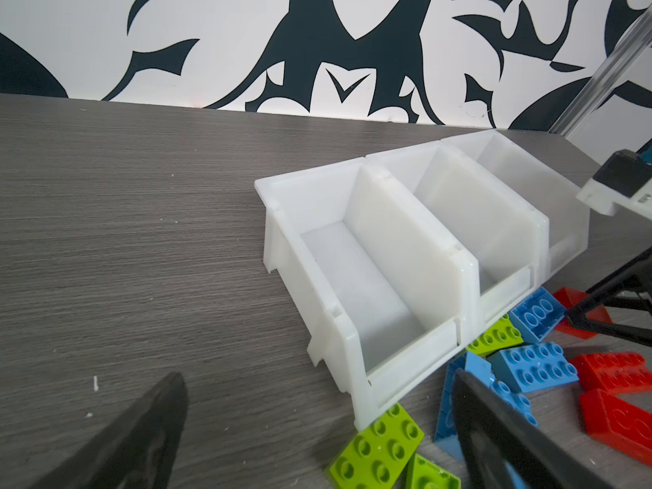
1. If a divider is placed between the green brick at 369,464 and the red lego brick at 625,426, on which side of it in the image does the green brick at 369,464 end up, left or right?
Left.
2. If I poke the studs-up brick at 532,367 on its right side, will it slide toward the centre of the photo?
Yes.
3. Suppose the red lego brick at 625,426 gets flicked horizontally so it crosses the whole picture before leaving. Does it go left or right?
Left.
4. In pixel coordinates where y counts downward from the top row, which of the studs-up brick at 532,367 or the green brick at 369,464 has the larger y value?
The green brick.
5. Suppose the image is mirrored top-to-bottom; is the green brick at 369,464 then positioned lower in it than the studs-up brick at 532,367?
No.
